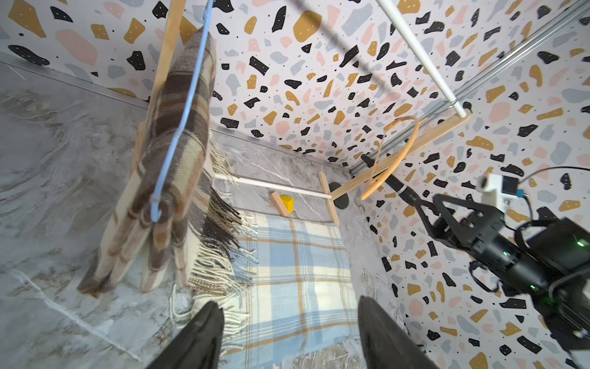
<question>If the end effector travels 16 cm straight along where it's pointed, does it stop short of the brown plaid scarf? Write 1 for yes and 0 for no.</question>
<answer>1</answer>
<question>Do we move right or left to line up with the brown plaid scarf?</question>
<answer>Left.</answer>
